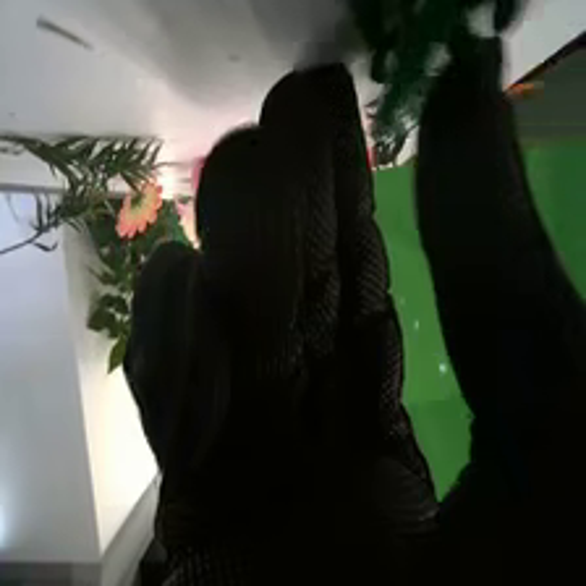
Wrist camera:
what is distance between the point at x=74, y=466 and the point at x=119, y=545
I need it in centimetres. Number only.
59
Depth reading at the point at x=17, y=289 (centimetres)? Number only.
248
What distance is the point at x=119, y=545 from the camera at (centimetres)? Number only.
279
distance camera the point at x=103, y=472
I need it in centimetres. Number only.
271
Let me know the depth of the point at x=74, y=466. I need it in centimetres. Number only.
260
